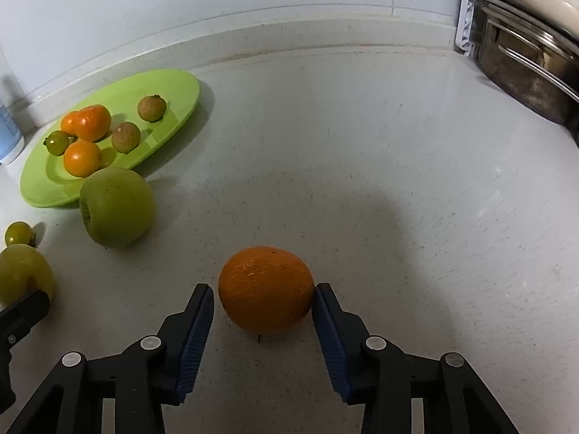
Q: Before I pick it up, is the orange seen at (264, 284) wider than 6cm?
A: No
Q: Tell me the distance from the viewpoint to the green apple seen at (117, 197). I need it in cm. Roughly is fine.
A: Approx. 14cm
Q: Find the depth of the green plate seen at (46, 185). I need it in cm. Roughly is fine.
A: Approx. 20cm
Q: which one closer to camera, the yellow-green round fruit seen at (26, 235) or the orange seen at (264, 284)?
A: The orange
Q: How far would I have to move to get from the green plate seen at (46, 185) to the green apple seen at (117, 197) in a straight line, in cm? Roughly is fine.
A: Approx. 14cm
